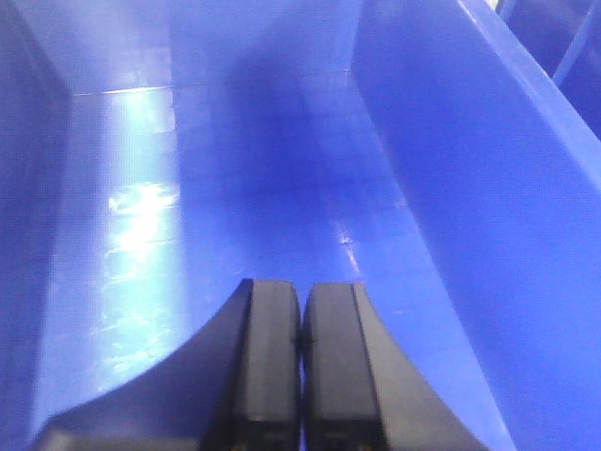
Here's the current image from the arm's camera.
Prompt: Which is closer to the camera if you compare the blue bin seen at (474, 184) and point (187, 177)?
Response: blue bin seen at (474, 184)

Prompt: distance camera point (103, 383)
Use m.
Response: 0.311

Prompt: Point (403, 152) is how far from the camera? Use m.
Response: 0.398

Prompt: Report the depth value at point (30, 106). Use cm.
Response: 39.2

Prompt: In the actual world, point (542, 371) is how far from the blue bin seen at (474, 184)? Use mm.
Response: 113

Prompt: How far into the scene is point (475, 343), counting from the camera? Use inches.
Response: 13.1

